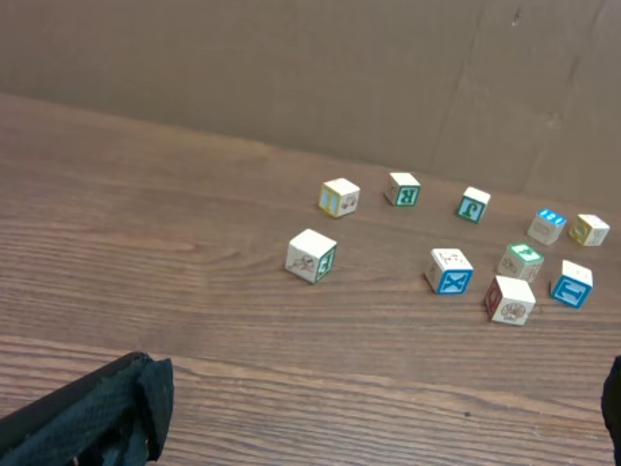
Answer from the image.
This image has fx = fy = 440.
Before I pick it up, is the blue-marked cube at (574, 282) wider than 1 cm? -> yep
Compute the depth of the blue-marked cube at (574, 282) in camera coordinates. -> 42.2 cm
